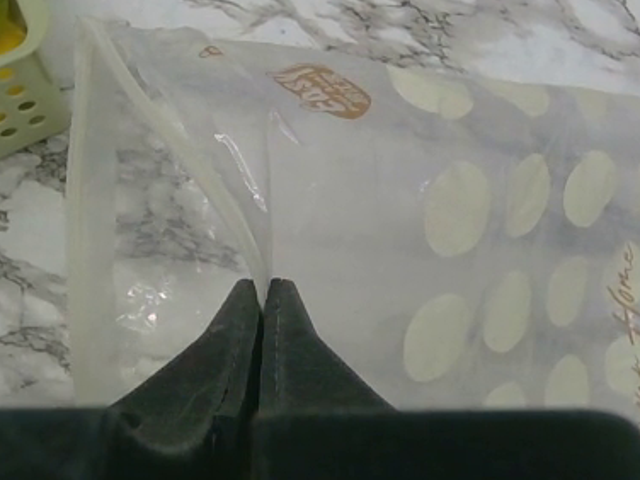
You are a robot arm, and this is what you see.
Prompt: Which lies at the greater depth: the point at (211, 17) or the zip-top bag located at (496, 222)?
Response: Between the point at (211, 17) and the zip-top bag located at (496, 222), the object deeper in the scene is the point at (211, 17).

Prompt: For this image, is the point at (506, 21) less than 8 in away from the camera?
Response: No

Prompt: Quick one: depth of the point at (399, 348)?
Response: Seen from the camera, the point at (399, 348) lies at a depth of 11.8 in.

